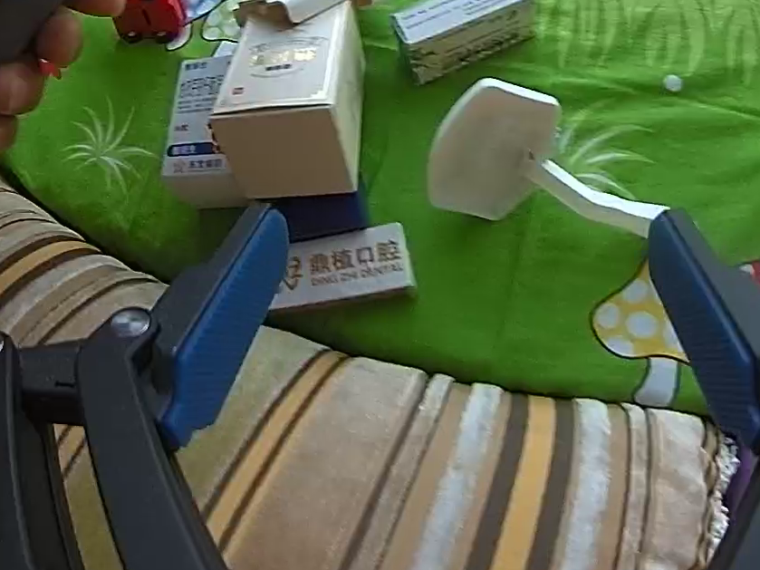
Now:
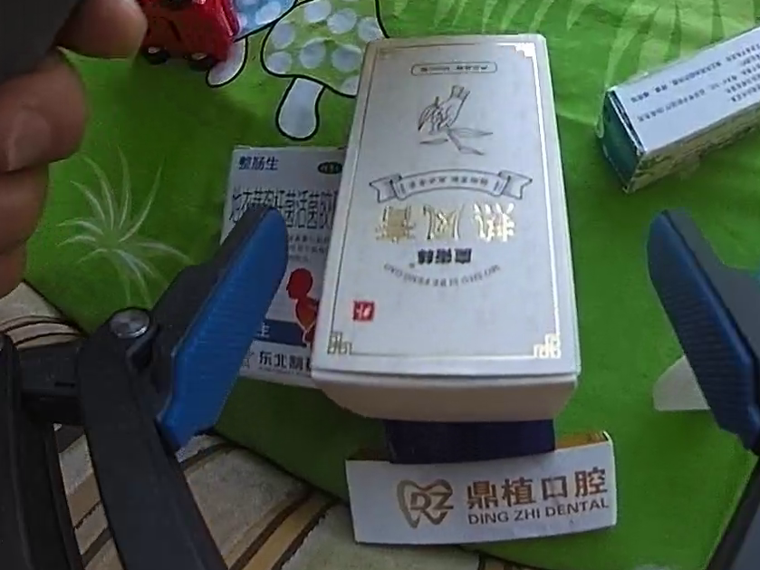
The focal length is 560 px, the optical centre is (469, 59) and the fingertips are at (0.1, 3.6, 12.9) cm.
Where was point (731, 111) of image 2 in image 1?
[465, 20]
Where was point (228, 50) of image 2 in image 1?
[180, 30]
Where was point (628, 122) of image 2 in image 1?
[402, 33]
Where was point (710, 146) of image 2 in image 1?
[468, 52]
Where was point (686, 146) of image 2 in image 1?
[440, 44]
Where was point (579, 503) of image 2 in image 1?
[382, 266]
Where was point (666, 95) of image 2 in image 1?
[425, 15]
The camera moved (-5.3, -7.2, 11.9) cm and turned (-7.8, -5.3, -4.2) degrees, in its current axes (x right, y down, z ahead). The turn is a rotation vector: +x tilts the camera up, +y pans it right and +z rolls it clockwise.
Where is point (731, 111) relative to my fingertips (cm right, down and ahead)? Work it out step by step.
In image 1: (465, 20)
Lens distortion: too large to triangulate
Depth ≈ 15.6 cm
Right of the camera ≈ 8.0 cm
Down from the camera ≈ 1.6 cm
Offset = (right, down, depth) − fingertips = (8.0, 1.6, 15.6) − (0.1, 3.6, 12.9) = (7.9, -2.0, 2.7) cm
Between the fingers? no
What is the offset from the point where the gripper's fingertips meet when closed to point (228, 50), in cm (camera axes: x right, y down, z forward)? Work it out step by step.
In image 1: (180, 30)
Lens distortion: large, but it has little effect on this depth
With the camera's turn undone = (180, 30) rotated by (7.8, 5.3, 4.2) degrees = (244, -64)
Shift in y = -64 − 50 = -114 px
Pixels from centre = -64 − 59 = -123 px
Depth = (focal length × move down − pixels from centre × move ahead) ÷ shift = (560 × (-7.2) − (-123) × 11.9) ÷ (-114) = (-4032 − (-1463.7)) ÷ (-114) = -2568.3 ÷ (-114) = 22.5 cm
Right of the camera ≈ -10.3 cm
Down from the camera ≈ -0.4 cm
Offset = (right, down, depth) − fingertips = (-10.3, -0.4, 22.5) − (0.1, 3.6, 12.9) = (-10.4, -4.0, 9.6) cm
Between the fingers? no
